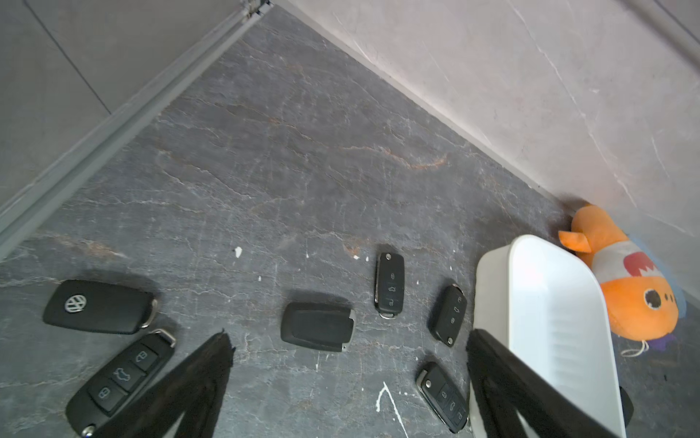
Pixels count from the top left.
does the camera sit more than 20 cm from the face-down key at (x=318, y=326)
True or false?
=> True
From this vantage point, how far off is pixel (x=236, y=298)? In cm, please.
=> Roughly 24.1 cm from the viewpoint.
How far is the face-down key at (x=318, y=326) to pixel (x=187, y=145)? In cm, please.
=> Roughly 23.1 cm in a straight line.
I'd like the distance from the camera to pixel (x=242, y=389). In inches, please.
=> 8.7 in from the camera.
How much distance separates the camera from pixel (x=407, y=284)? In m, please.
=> Roughly 0.306 m.
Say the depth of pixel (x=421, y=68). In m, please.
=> 0.400 m from the camera.
